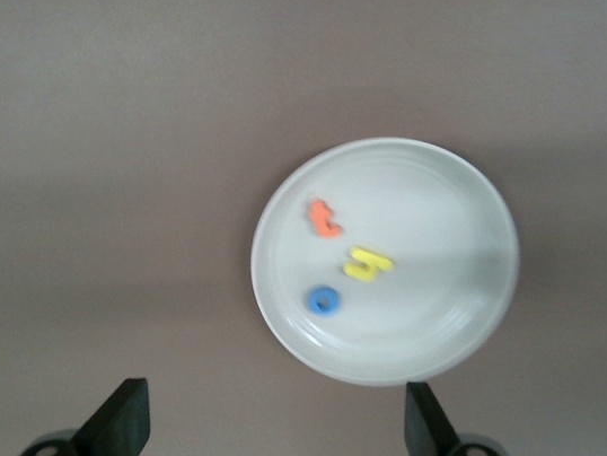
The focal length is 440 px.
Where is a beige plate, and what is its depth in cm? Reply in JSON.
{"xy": [454, 332], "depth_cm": 35.6}
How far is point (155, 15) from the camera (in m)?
0.300
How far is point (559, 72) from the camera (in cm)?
30.6
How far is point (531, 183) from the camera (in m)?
0.330
